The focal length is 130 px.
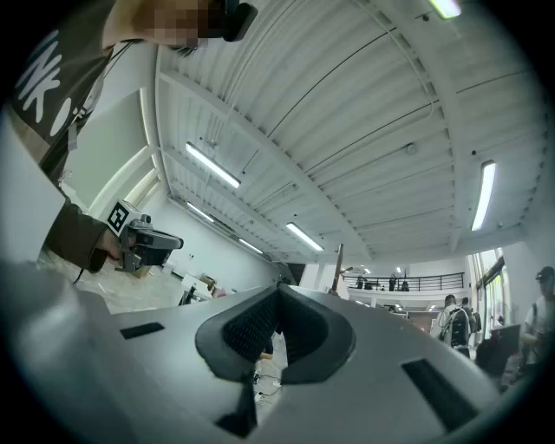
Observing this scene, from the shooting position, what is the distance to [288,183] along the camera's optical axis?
2.202 m

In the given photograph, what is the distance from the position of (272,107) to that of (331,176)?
118.2 cm

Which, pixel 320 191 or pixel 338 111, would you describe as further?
pixel 320 191

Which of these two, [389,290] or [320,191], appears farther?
[389,290]

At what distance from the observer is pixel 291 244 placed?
13.661ft

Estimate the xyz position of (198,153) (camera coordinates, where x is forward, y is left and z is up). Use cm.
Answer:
(186.3, 135.5, 111.5)

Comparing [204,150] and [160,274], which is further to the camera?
[160,274]

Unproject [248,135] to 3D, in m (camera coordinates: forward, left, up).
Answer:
(1.474, 0.385, 1.073)

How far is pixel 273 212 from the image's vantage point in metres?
3.163

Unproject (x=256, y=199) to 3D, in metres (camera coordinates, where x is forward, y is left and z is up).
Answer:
(3.014, 0.527, 0.476)

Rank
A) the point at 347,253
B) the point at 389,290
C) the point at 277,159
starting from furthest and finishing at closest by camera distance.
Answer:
the point at 389,290
the point at 347,253
the point at 277,159

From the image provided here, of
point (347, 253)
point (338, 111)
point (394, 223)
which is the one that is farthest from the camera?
point (347, 253)

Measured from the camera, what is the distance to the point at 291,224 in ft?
8.652

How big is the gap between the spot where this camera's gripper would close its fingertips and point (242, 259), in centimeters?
592.5

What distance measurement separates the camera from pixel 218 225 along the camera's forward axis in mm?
5108

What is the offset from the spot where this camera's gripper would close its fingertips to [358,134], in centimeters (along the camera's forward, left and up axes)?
(104.2, -87.5, 98.3)

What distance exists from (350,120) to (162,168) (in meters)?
4.887

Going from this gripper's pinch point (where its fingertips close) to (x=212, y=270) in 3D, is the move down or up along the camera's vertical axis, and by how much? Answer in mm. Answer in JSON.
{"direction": "down", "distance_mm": 2047}

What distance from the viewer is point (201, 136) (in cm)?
193.0

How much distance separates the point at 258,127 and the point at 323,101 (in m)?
0.882

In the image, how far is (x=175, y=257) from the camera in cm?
441.5

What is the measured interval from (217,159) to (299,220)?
2204 mm

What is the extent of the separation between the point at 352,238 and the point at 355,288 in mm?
4958

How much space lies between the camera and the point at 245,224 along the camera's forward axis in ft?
14.775

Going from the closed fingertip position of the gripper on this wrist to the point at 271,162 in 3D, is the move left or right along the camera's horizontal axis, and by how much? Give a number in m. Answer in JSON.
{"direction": "left", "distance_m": 0.102}

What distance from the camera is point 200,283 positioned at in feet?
10.375

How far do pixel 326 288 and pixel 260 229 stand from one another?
129.26 inches
